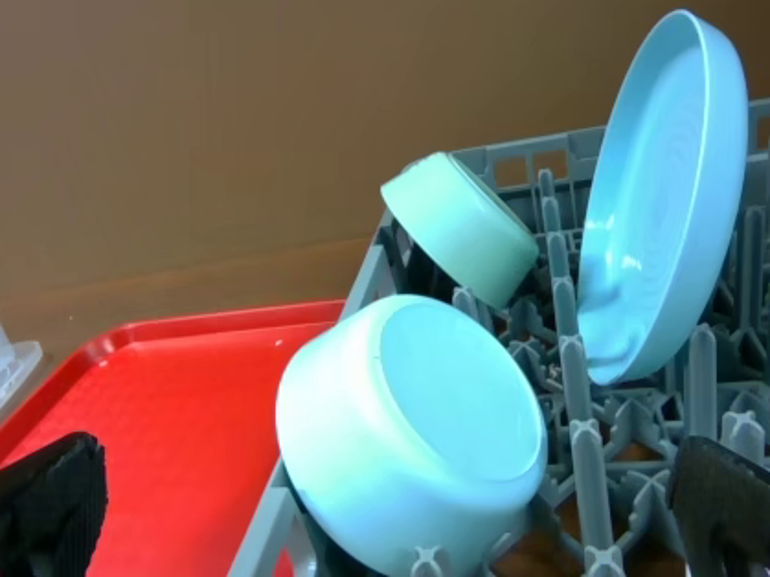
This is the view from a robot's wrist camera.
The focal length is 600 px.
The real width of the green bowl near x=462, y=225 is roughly 5.6 centimeters.
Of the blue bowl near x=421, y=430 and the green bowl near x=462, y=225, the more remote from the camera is the green bowl.
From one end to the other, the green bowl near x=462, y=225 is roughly 10.2 centimeters.
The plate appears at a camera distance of 33.3 centimeters.
